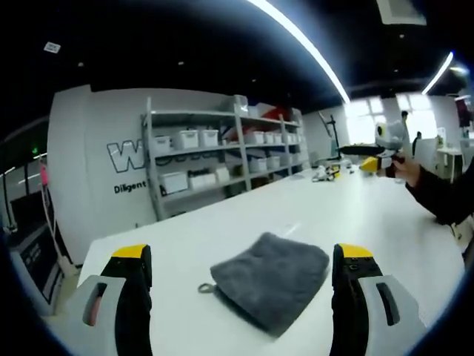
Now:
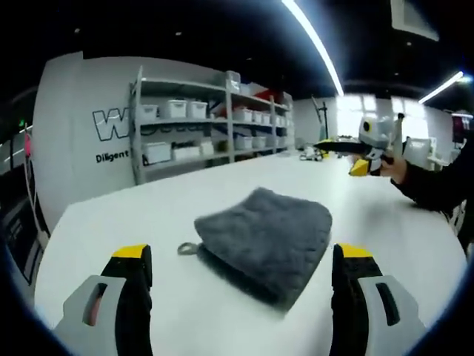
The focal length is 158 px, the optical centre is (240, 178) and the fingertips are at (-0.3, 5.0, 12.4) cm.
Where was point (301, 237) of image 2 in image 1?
[295, 280]
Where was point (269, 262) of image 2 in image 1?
[264, 303]
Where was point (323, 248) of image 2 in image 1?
[315, 288]
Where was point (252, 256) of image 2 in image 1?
[252, 298]
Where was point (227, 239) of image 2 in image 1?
[234, 284]
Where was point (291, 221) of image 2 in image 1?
[288, 265]
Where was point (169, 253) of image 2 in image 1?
[191, 291]
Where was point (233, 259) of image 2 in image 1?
[239, 300]
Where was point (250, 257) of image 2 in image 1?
[251, 299]
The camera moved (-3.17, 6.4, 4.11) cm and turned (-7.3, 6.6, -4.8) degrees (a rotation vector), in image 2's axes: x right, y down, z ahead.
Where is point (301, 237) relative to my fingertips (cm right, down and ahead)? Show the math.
Match in image 1: (295, 280)
Lens distortion: too large to triangulate
Depth by eye ≈ 18.6 cm
Right of the camera ≈ 8.1 cm
Down from the camera ≈ 7.8 cm
Offset = (right, down, depth) - fingertips = (8.1, 7.8, 18.6) - (-0.3, 5.0, 12.4) = (8.4, 2.8, 6.2) cm
Between the fingers? no
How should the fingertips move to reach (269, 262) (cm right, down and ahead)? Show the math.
Match in image 1: (264, 303)
Lens distortion: large, but it mostly cancels out here
Without the rotation = (264, 303) rotated by (7.3, -6.6, 4.8) degrees = (236, 273)
Parallax in x = 236 - 269 = -33 px
Pixels from centre = 236 - 240 = -4 px
Depth = (focal length · move right - pixels from centre · move ahead) / parallax = (158 · (-3.17) - (-4) · 4.11) / (-33) = (-500.86 - (-16.44)) / (-33) = -484.42 / (-33) = 14.7 cm
Right of the camera ≈ 3.1 cm
Down from the camera ≈ 8.9 cm
Offset = (right, down, depth) - fingertips = (3.1, 8.9, 14.7) - (-0.3, 5.0, 12.4) = (3.4, 3.9, 2.3) cm
Between the fingers? no
